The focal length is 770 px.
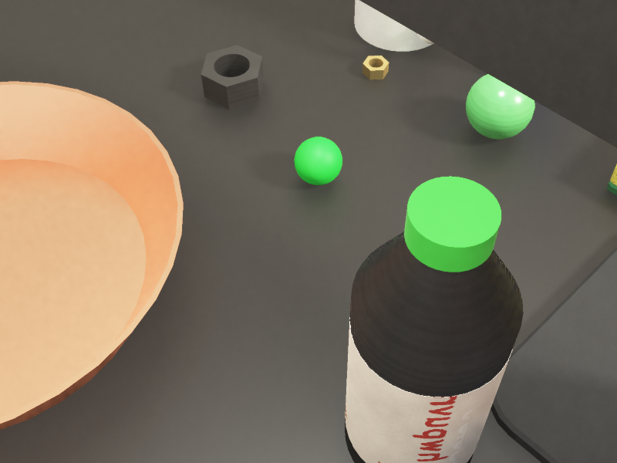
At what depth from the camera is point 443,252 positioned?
0.242m

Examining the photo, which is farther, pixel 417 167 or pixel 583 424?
pixel 417 167

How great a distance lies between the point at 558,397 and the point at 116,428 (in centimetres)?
21.8

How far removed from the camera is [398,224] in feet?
1.508

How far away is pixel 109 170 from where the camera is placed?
475mm

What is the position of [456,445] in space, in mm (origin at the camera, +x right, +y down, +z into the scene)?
(62, 89, 320)

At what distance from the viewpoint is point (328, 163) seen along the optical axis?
18.11 inches

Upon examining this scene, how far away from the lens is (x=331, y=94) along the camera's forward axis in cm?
53.4

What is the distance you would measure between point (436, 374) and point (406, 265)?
4.0cm

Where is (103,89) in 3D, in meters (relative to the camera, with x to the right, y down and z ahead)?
(-0.144, -0.100, 0.541)

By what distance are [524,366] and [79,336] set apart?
23.2 centimetres

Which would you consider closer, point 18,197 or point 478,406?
point 478,406

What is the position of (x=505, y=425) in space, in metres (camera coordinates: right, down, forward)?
(0.095, 0.093, 0.371)

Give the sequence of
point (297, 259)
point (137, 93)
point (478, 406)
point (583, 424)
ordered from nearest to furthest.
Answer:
point (478, 406) → point (583, 424) → point (297, 259) → point (137, 93)

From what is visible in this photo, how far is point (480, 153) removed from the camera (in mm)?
496

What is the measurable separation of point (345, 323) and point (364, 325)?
0.459 feet

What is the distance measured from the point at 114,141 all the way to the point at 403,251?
0.260m

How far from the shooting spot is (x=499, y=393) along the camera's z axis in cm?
37.8

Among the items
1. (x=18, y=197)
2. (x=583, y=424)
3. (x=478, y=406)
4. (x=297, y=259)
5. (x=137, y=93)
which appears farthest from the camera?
(x=137, y=93)

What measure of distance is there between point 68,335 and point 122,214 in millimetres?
85

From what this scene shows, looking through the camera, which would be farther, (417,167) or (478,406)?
(417,167)

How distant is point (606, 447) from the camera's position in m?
0.360

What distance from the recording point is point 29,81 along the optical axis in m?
0.548
